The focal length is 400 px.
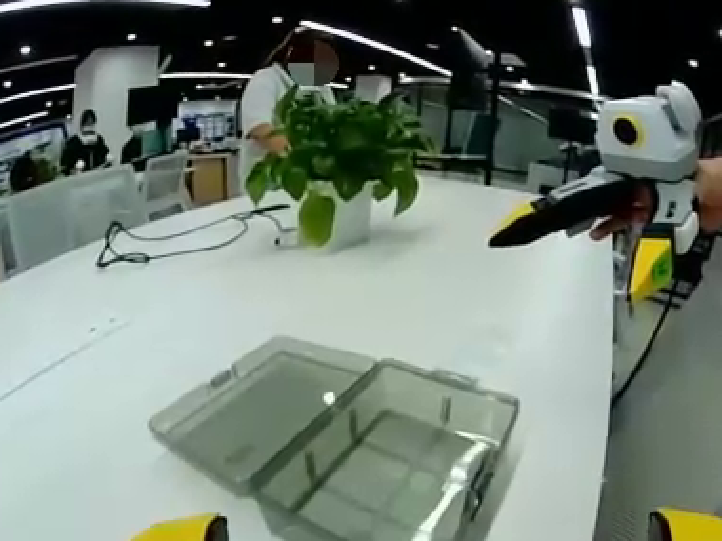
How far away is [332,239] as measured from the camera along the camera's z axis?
0.738 m

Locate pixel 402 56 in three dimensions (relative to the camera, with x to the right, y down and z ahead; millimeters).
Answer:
(457, -3119, 5205)

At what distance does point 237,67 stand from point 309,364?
5921 mm

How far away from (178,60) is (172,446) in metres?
6.267

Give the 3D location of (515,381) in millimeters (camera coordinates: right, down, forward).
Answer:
(149, 107, 358)

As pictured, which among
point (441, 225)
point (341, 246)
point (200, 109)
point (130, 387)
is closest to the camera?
point (130, 387)

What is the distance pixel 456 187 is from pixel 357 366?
4.917ft

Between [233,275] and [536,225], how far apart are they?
1.585 feet

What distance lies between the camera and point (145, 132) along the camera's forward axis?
332.6 centimetres

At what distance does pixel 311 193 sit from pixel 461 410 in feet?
1.679

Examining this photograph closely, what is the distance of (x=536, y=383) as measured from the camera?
0.352 m

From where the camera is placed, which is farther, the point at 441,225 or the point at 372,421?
the point at 441,225

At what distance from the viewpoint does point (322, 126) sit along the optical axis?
69.5 centimetres

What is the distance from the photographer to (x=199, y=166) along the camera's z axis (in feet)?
14.820

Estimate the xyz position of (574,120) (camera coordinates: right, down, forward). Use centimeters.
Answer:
(257.4, -203.1, 436.4)

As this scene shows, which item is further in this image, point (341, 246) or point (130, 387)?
point (341, 246)

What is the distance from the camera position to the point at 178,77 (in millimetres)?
5009

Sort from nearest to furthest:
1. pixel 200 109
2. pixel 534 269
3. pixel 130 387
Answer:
pixel 130 387 < pixel 534 269 < pixel 200 109

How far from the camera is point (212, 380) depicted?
314mm

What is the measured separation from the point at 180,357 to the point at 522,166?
5.595m

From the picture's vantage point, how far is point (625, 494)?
214mm

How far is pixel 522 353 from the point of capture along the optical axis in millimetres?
409

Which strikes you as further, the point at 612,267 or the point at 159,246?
the point at 159,246
